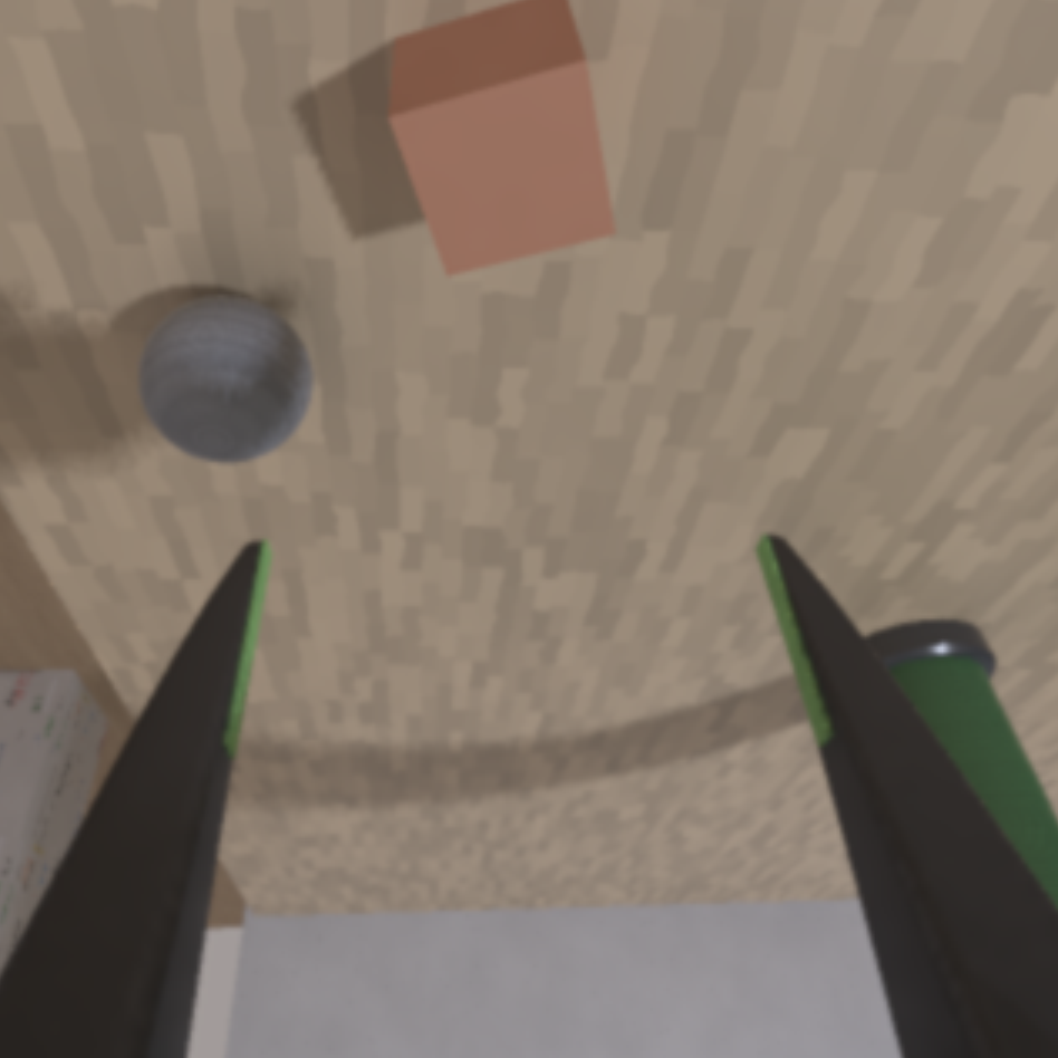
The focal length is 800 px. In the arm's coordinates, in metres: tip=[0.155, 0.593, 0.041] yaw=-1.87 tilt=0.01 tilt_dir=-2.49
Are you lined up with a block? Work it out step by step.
Block: pixel (500, 132)
Where the gripper would land: (486, 190)
Offset right in the image: about 0.004 m
Offset up in the image: about 0.016 m
Image right, in the arm's axes = (cos(yaw), sin(yaw)) = (cos(-1.87), sin(-1.87)) = (-0.295, -0.956)
Image up, in the arm's axes = (-sin(yaw), cos(yaw)) = (0.956, -0.295)
Move = offset right * image right + offset up * image up = 0.004 * (-0.295, -0.956) + 0.016 * (0.956, -0.295) = (0.014, -0.009) m
Goal = tip + move = (0.155, 0.593) + (0.014, -0.009) = (0.169, 0.584) m
Distance to move = sqrt(0.014^2 + (-0.009)^2) = 0.017 m
Lined up (within 0.02 m)? 0.017 < 0.02, so yes
